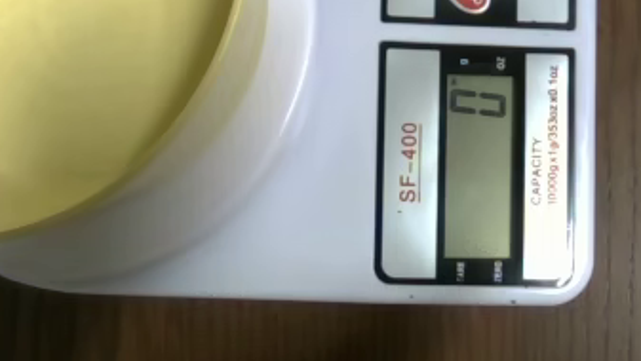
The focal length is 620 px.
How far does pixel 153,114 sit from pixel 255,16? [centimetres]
approx 4.1 cm

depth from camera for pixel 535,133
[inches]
Pixel 535,133 sits about 6.6 in away.

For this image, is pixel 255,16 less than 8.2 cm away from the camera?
No.

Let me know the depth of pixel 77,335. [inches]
It's 8.5 in away.

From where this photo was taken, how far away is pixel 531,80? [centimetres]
17.0 cm or so.

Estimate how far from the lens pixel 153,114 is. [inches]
Somewhere near 6.6 in.

